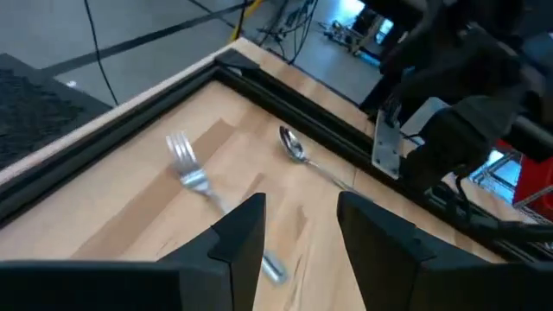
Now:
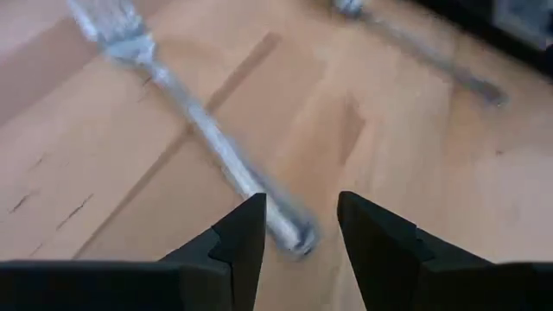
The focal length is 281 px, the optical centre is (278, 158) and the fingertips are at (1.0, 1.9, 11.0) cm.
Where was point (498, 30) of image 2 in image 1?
[374, 169]
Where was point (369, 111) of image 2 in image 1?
[309, 213]
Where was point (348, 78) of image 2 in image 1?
[298, 195]
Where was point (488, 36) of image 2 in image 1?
[370, 171]
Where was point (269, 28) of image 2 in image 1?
[259, 170]
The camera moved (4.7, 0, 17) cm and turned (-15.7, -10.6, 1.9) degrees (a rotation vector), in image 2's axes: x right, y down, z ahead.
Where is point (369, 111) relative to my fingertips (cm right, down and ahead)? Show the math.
Match in image 1: (309, 213)
Lens distortion: small
Without the rotation = (309, 213) rotated by (15.7, 10.6, -1.9) degrees = (363, 134)
Parallax in y = 134 - 111 = 23 px
Pixels from centre = 134 - 158 = -24 px
Depth = (focal length × move down - pixels from centre × move ahead) / parallax = (281 × 0 - (-24) × 17) / 23 = (0 - (-408)) / 23 = 408 / 23 = 17.7 cm
Right of the camera = (x - centre x) × depth / focal length = (369 - 278) × 17.7 / 281 = 5.7 cm
Down from the camera = (y - centre y) × depth / focal length = (111 - 158) × 17.7 / 281 = -3.0 cm
Offset = (right, down, depth) - fingertips = (5.7, -3.0, 17.7) - (1.0, 1.9, 11.0) = (4.7, -4.9, 6.7) cm
Between the fingers? no
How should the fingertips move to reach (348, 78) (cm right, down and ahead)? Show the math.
Match in image 1: (298, 195)
Lens distortion: small
Without the rotation = (298, 195) rotated by (15.7, 10.6, -1.9) degrees = (352, 116)
Parallax in y = 116 - 78 = 38 px
Pixels from centre = 116 - 158 = -42 px
Depth = (focal length × move down - pixels from centre × move ahead) / parallax = (281 × 0 - (-42) × 17) / 38 = (0 - (-714)) / 38 = 714 / 38 = 18.8 cm
Right of the camera = (x - centre x) × depth / focal length = (348 - 278) × 18.8 / 281 = 4.7 cm
Down from the camera = (y - centre y) × depth / focal length = (78 - 158) × 18.8 / 281 = -5.4 cm
Offset = (right, down, depth) - fingertips = (4.7, -5.4, 18.8) - (1.0, 1.9, 11.0) = (3.7, -7.3, 7.8) cm
Between the fingers? no
